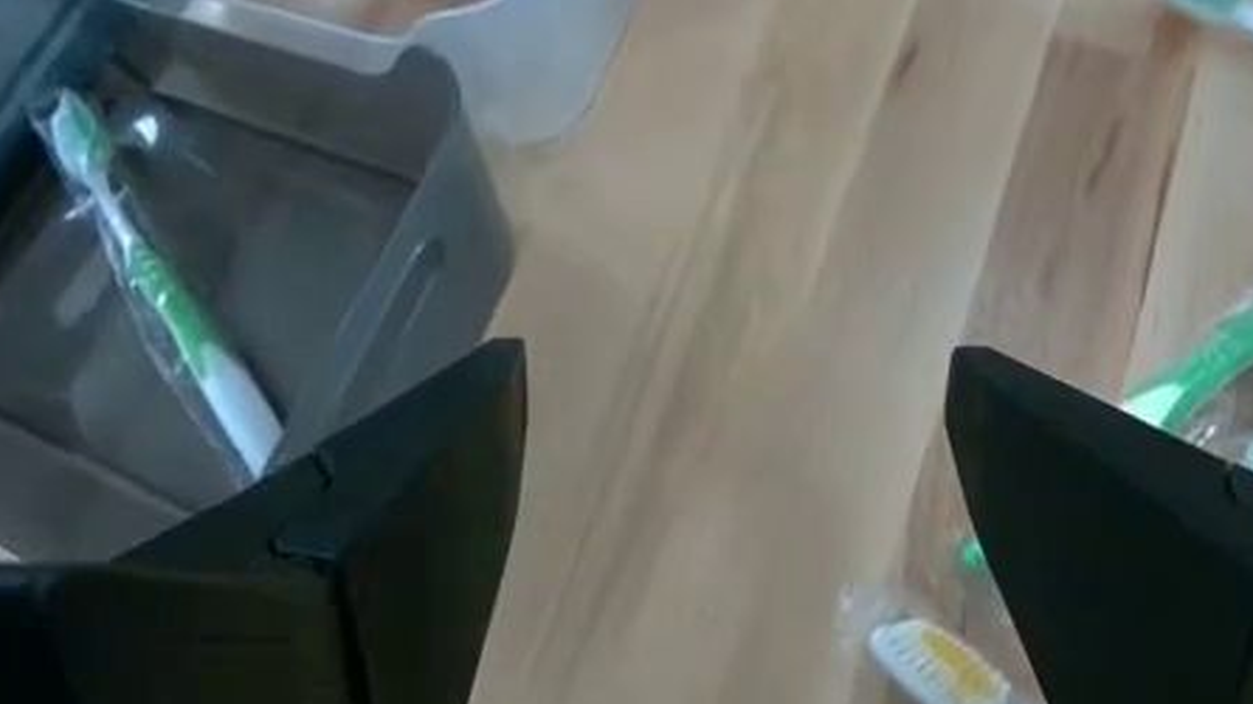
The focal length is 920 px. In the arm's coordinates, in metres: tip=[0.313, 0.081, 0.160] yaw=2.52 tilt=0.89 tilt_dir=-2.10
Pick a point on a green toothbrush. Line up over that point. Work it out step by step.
Green toothbrush: at (159, 291)
Where the gripper would land: (765, 608)
Offset right in the picture ≈ -0.181 m
Offset up in the picture ≈ 0.093 m
Picture right, in the arm's axes = (cos(yaw), sin(yaw)) = (cos(2.52), sin(2.52)) = (-0.813, 0.582)
Picture up, in the arm's axes = (-sin(yaw), cos(yaw)) = (-0.582, -0.813)
Move = offset right × picture right + offset up × picture up = -0.181 × (-0.813, 0.582) + 0.093 × (-0.582, -0.813) = (0.093, -0.181) m
New position = tip + move = (0.313, 0.081) + (0.093, -0.181) = (0.406, -0.100) m
Distance to move = √(0.093² + (-0.181)²) = 0.203 m
Lined up already (within 0.02 m)? 0.203 ≥ 0.02, so no
